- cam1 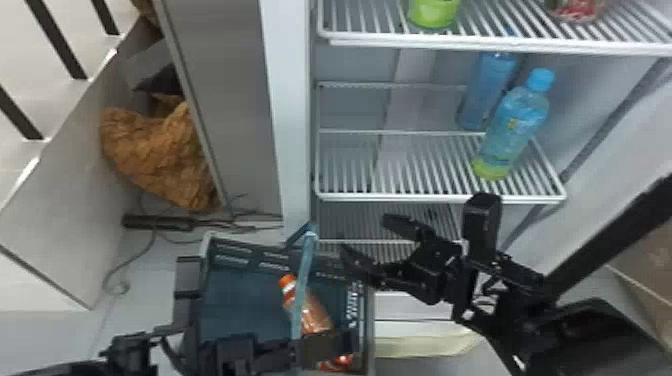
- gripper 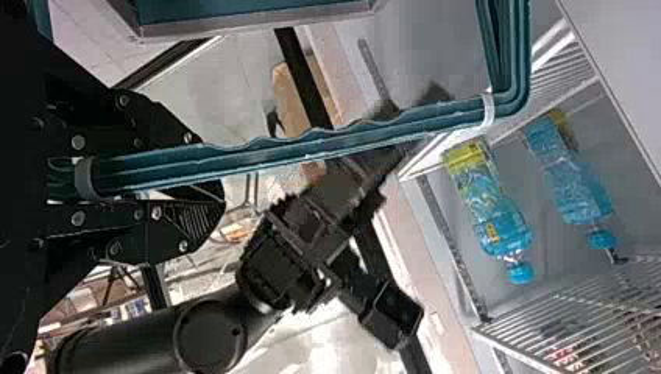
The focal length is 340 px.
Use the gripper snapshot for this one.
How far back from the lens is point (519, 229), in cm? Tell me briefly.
That's 45.1 cm.

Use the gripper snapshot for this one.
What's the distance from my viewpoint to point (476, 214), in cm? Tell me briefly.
Around 48.0 cm.

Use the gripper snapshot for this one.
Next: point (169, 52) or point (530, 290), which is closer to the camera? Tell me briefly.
It's point (530, 290).

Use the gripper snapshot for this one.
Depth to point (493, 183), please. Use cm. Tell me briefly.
About 46.4 cm.

